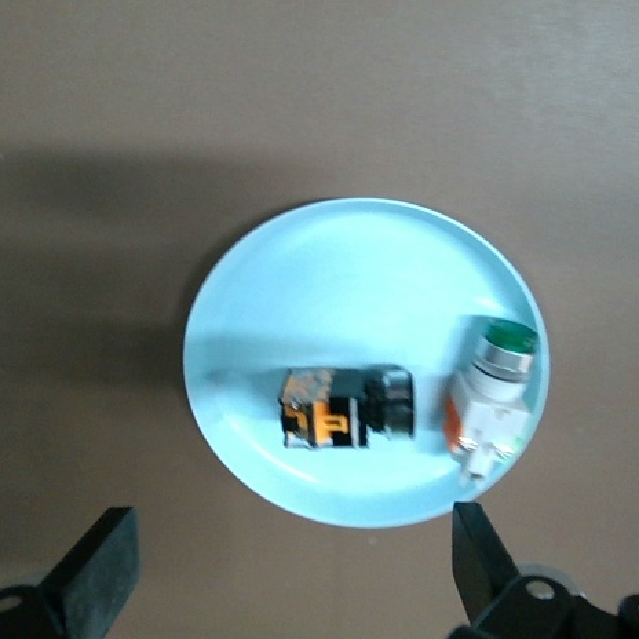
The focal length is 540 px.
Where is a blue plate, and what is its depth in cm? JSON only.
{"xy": [342, 283], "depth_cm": 26.9}
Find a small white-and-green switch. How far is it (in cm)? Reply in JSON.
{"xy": [493, 393], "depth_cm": 25.3}
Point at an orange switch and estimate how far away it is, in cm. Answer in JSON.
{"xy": [335, 406], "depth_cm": 25.7}
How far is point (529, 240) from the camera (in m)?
0.258
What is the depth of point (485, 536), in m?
0.127
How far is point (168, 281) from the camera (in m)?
0.277
